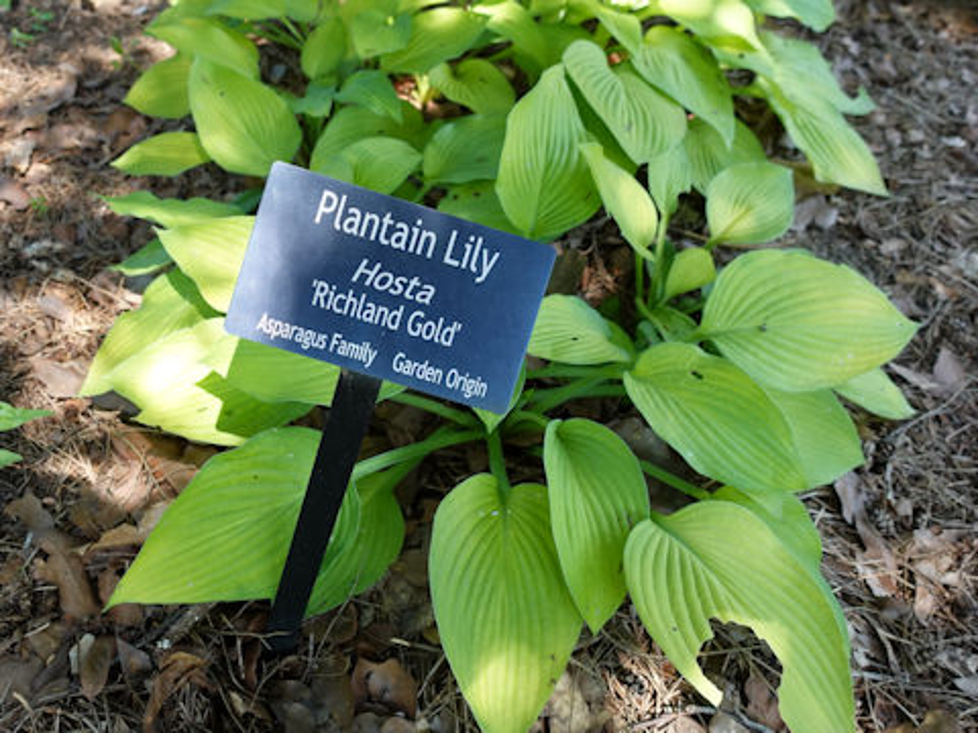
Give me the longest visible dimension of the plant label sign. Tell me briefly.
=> Around 14.3cm, longest side.
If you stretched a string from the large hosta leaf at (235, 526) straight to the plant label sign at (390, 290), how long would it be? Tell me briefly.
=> It comes to 18.3cm.
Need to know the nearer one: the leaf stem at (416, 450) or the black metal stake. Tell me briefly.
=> Closer: the black metal stake
